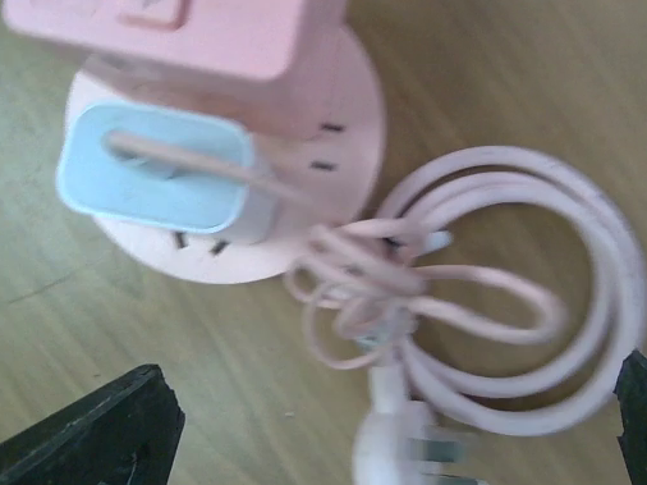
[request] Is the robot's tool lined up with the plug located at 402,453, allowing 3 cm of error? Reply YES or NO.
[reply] NO
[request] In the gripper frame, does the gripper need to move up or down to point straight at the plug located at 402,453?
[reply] down
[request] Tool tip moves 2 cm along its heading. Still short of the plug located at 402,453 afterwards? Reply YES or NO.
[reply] YES
